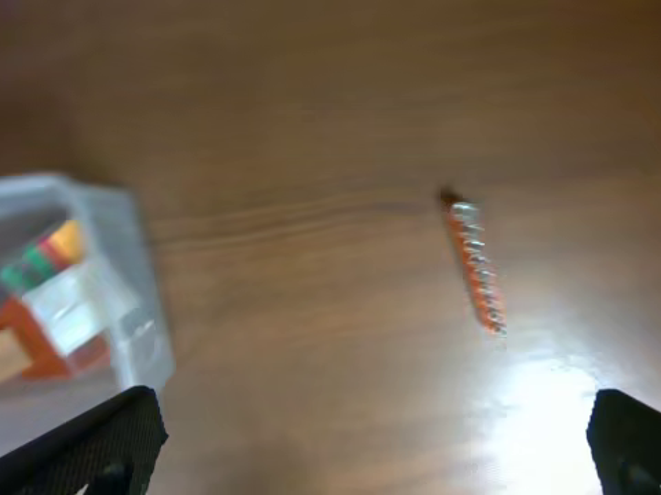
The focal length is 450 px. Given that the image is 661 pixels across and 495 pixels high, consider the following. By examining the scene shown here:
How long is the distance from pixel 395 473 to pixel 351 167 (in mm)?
282

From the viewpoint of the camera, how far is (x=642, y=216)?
368mm

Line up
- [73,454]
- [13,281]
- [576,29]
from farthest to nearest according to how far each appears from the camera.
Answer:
[13,281], [576,29], [73,454]

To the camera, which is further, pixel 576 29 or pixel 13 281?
pixel 13 281

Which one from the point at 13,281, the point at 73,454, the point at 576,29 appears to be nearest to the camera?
the point at 73,454

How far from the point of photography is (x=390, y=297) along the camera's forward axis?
0.38 m

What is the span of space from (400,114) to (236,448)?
326mm

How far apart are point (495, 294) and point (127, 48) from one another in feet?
1.19

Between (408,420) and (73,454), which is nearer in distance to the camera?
(73,454)

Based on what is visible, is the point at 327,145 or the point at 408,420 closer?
the point at 327,145

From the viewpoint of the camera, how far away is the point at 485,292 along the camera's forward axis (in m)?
0.38

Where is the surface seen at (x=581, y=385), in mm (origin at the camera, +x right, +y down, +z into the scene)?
(232, 128, 391)

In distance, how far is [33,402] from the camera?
0.41 metres

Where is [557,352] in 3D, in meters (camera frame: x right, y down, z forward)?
(0.206, 0.096, 0.387)

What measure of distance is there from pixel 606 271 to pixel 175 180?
1.243ft

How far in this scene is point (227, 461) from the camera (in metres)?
0.41

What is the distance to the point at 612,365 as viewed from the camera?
38.7cm

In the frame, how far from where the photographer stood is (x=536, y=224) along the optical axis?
0.37 m

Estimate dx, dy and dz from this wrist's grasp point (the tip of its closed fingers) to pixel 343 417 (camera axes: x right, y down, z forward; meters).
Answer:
(0.004, 0.118, 0.307)

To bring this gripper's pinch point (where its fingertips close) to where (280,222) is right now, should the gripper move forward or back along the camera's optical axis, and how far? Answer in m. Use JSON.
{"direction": "forward", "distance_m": 0.284}

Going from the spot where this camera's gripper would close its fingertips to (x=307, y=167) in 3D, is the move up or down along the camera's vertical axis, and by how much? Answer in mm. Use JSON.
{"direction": "up", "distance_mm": 101}

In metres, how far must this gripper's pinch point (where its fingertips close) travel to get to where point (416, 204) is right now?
0.29

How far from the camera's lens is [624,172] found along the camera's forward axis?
36.3cm

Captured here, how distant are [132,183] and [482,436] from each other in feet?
1.24

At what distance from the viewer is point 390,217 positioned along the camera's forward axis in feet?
1.23

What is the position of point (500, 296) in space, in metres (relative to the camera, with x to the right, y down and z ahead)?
(0.150, 0.043, 0.381)

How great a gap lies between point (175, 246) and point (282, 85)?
0.16 meters
